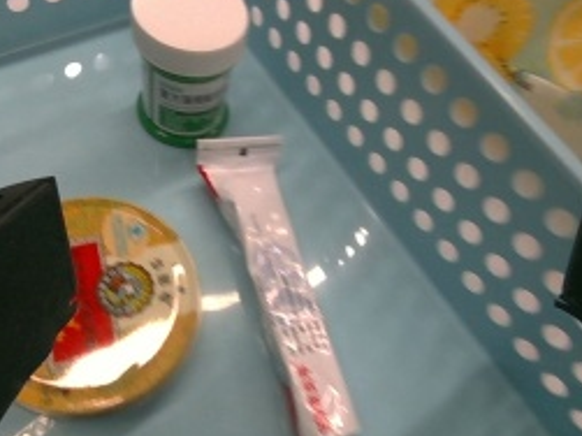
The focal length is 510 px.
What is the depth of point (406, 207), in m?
0.199
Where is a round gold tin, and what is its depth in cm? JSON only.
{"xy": [131, 302], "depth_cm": 15.9}
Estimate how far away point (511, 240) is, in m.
0.164
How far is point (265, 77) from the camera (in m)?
0.238
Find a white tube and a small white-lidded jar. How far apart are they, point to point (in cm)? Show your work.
White tube: pixel (288, 302), depth ≈ 17.3 cm
Small white-lidded jar: pixel (191, 52), depth ≈ 16.7 cm
Difference across the image ≈ 9.0 cm
Depth difference = 17.3 - 16.7 = 0.6 cm
Total distance = sqrt(difference across the image^2 + depth difference^2) = sqrt(9.0^2 + 0.6^2) = 9.0 cm
